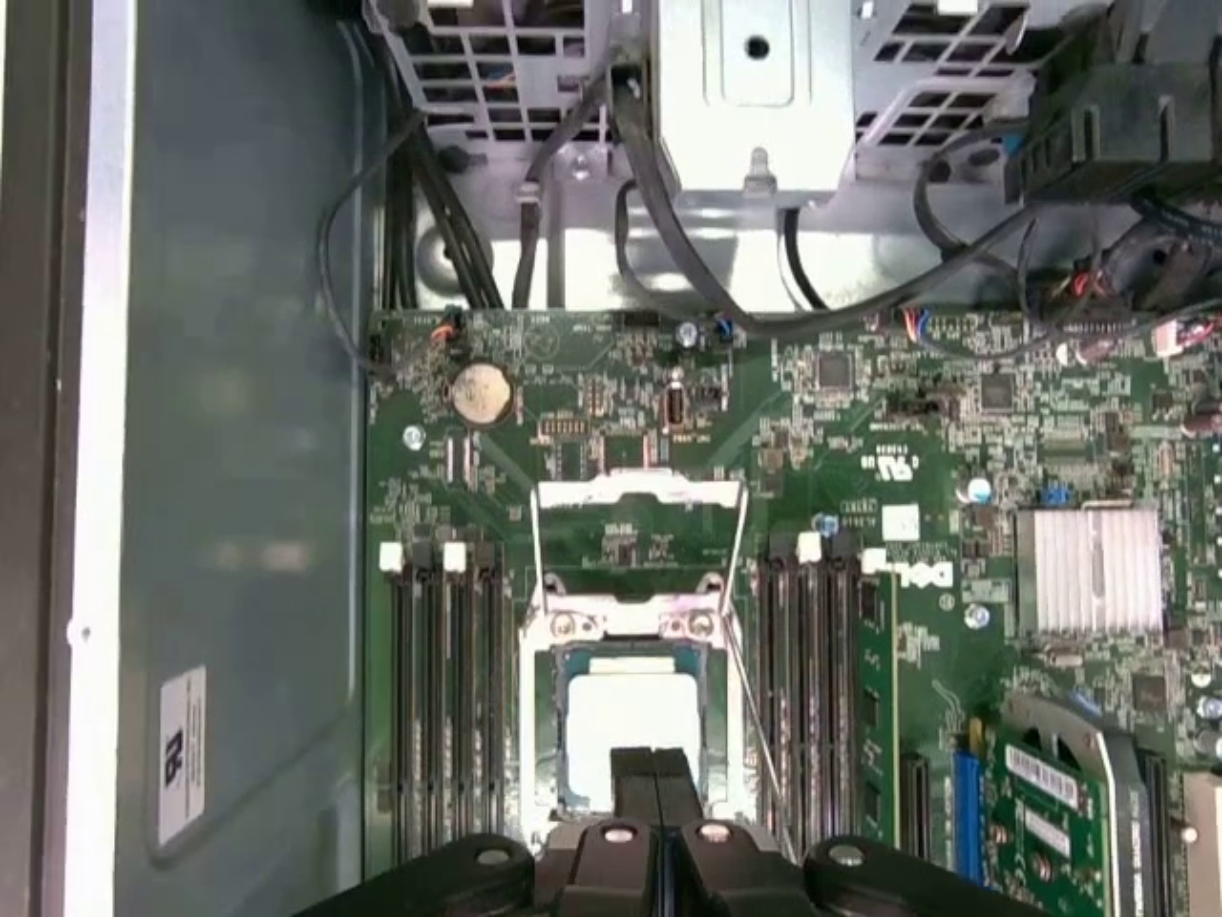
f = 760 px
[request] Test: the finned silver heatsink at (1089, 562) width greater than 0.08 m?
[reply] No.
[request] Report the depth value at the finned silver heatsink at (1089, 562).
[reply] 0.255 m.
